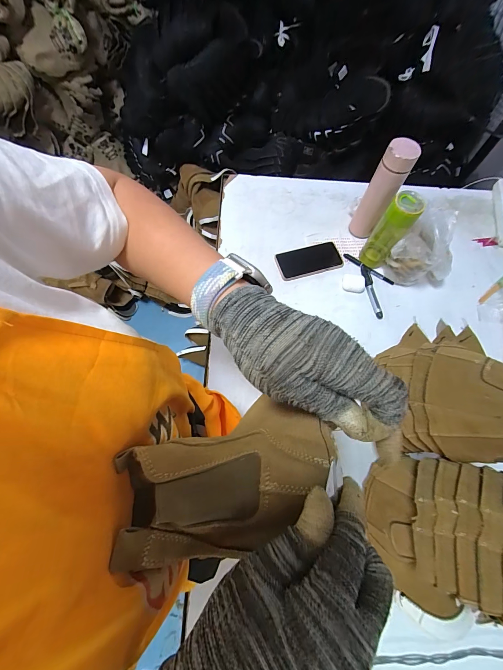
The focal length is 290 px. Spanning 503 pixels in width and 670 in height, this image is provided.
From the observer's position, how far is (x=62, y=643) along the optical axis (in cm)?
15.1

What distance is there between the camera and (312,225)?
2.624 feet

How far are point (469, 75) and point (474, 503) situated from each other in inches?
61.14

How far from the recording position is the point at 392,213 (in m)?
0.638

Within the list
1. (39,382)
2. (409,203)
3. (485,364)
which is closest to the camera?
(39,382)

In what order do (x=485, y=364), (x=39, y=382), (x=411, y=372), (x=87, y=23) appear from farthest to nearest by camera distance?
(x=87, y=23)
(x=411, y=372)
(x=485, y=364)
(x=39, y=382)

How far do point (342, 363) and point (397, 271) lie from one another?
2.166 feet

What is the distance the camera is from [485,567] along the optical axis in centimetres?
32.8

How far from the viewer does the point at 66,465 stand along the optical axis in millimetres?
177

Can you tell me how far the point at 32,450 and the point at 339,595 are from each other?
18.0cm

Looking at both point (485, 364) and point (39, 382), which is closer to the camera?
point (39, 382)

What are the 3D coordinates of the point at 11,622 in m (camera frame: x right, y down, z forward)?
(-0.113, 0.135, 0.137)

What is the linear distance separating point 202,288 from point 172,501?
0.152 m

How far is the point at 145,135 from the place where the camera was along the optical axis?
60.29 inches

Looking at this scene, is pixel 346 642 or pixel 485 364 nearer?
pixel 346 642

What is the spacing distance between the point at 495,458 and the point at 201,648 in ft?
1.334

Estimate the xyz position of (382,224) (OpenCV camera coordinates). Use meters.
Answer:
(0.311, -0.262, 0.690)

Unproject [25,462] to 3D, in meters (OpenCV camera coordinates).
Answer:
(-0.121, 0.068, 0.156)

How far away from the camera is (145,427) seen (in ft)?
0.787

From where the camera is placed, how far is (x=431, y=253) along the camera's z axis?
643 millimetres

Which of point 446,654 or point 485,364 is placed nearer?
point 485,364

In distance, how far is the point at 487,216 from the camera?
85.8cm

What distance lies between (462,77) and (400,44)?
0.433 metres
